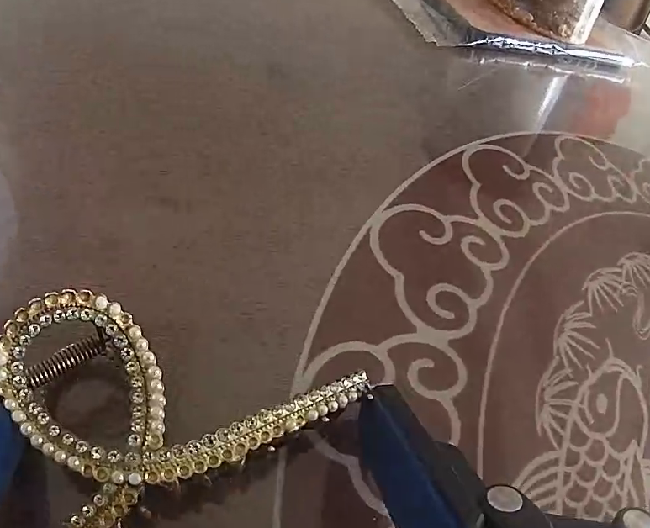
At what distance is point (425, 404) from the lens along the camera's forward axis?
0.146 meters

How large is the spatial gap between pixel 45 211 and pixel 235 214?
0.064 metres

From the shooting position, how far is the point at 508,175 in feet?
0.711

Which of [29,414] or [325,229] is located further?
[325,229]

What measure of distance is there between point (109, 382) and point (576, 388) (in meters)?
0.150

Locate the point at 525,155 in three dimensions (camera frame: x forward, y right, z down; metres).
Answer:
(0.229, 0.097, -0.049)

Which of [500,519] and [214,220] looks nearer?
[500,519]

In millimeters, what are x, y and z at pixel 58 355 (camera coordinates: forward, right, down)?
(123, -70, 25)

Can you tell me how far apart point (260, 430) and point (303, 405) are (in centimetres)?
1.2

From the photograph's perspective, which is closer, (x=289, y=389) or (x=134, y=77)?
(x=289, y=389)

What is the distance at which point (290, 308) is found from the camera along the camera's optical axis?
15.3 centimetres

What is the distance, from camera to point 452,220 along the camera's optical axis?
0.191m

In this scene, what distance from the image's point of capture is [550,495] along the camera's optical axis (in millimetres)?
137

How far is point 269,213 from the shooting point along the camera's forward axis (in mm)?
173

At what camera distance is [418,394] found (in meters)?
0.147

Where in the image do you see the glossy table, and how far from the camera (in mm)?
(167, 145), 182 mm

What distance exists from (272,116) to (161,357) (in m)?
0.113

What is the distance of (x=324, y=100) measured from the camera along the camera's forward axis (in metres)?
0.217

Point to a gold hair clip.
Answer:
(117,430)
